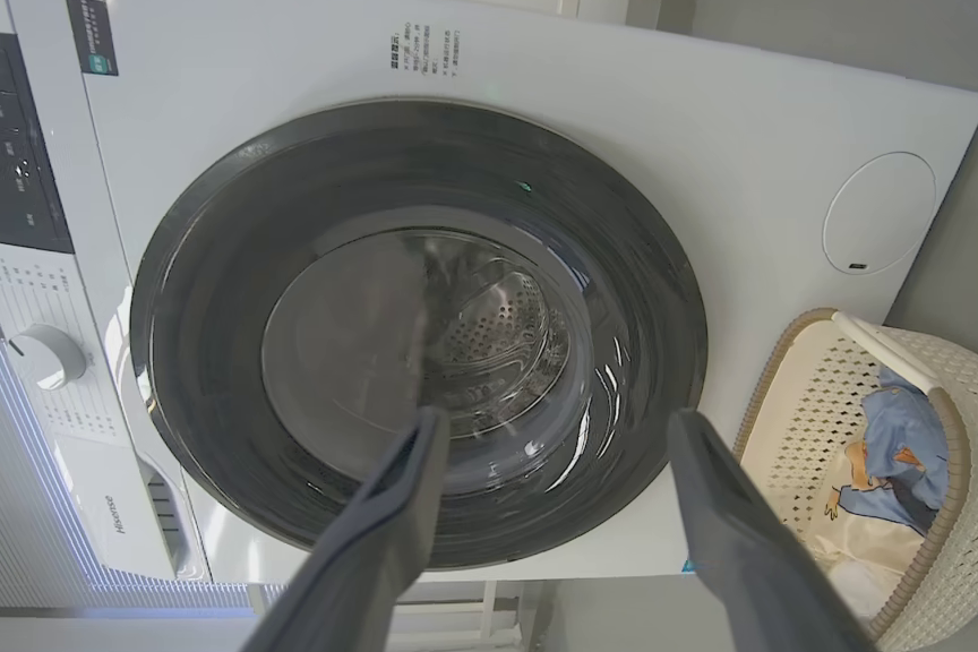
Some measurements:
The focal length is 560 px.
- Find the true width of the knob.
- 4.5 cm.
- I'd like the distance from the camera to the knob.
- 41.9 cm.
